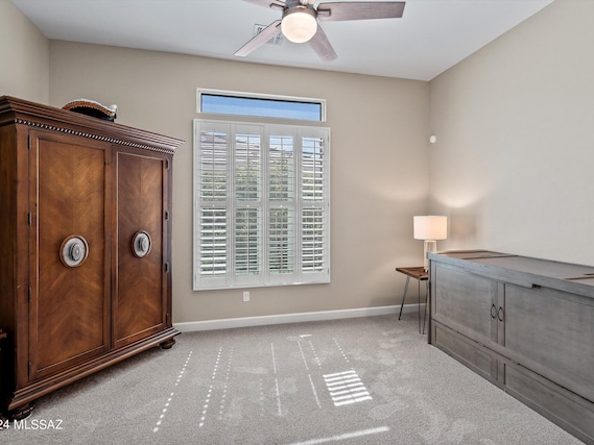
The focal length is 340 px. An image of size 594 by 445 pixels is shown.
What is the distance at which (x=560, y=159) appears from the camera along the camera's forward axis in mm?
2591

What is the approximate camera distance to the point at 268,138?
3.75 m

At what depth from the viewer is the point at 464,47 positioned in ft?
11.1

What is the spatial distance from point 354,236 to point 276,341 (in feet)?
5.07

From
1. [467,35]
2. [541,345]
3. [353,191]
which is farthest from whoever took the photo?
[353,191]

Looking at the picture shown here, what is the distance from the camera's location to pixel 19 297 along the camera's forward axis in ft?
7.05

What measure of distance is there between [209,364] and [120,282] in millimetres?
992

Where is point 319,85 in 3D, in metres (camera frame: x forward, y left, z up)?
(3.95, -0.27, 1.61)

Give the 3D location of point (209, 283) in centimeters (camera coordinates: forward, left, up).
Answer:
(362, 94, -66)

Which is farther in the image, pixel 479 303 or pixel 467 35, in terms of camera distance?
pixel 467 35

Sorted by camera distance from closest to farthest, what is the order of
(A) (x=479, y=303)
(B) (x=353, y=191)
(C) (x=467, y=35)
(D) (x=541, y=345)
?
(D) (x=541, y=345), (A) (x=479, y=303), (C) (x=467, y=35), (B) (x=353, y=191)

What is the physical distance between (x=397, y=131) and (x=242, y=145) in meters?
1.95

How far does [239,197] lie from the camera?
12.1 feet

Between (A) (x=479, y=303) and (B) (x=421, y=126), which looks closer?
(A) (x=479, y=303)

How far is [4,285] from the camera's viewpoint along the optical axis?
7.18ft

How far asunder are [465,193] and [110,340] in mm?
3683

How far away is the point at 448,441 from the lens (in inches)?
72.9

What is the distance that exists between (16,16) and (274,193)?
262cm

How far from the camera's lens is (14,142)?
2123mm

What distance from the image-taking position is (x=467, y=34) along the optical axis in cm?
313

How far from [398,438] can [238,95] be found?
3.45 meters

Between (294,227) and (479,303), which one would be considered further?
(294,227)

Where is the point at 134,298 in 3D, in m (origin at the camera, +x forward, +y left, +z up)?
(2.87, 1.37, -0.64)
